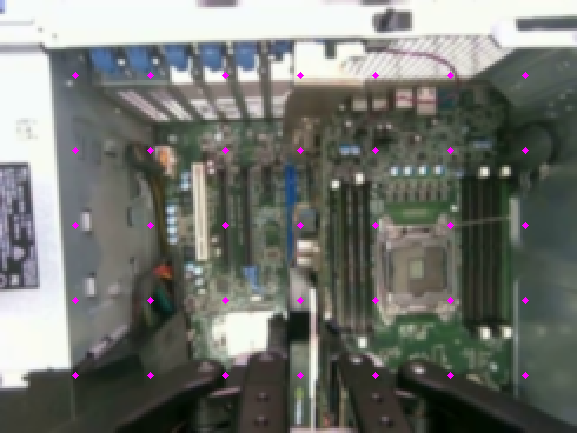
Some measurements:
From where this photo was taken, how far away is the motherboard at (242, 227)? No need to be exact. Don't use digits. Thirty-three centimetres
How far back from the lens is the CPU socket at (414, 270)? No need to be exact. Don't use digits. Thirty-three centimetres
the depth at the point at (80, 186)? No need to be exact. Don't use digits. Twenty centimetres
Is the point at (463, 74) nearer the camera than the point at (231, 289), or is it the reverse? The point at (463, 74)
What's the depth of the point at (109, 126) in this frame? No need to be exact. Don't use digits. Twenty-four centimetres
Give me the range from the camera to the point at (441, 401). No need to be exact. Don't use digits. Nine centimetres
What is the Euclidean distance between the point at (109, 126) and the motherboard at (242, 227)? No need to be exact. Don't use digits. Fourteen centimetres
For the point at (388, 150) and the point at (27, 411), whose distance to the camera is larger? The point at (388, 150)
